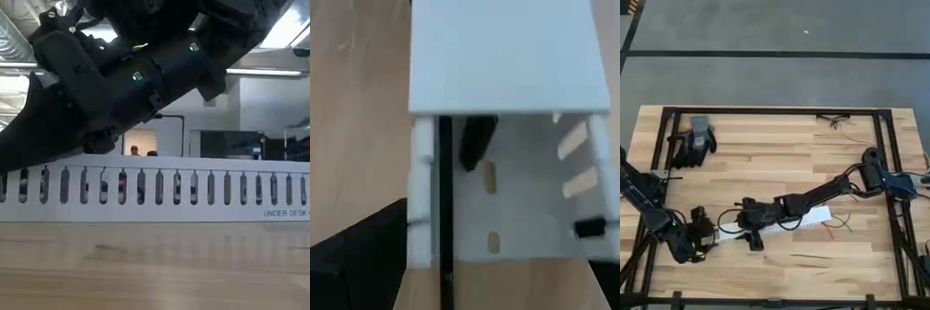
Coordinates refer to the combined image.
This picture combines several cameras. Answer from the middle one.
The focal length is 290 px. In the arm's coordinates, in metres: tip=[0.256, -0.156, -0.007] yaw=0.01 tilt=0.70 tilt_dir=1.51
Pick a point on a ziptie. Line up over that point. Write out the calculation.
Ziptie: pixel (443, 191)
Going straight down, the gripper lands at: (487, 212)
Gap right in the picture ~ -0.017 m
Gap up in the picture ~ 0.006 m
Picture right, in the arm's axes = (cos(yaw), sin(yaw)) = (cos(0.01), sin(0.01)) = (1.000, 0.010)
Picture up, in the arm's axes = (-sin(yaw), cos(yaw)) = (-0.010, 1.000)
Move = gap right * picture right + gap up * picture up = -0.017 * (1.000, 0.010) + 0.006 * (-0.010, 1.000) = (-0.017, 0.006) m
Goal = tip + move = (0.256, -0.156) + (-0.017, 0.006) = (0.239, -0.150) m
Length of the move = sqrt((-0.017)**2 + 0.006**2) = 0.018 m
Lined up already (within 0.02 m)? 0.018 < 0.02, so yes
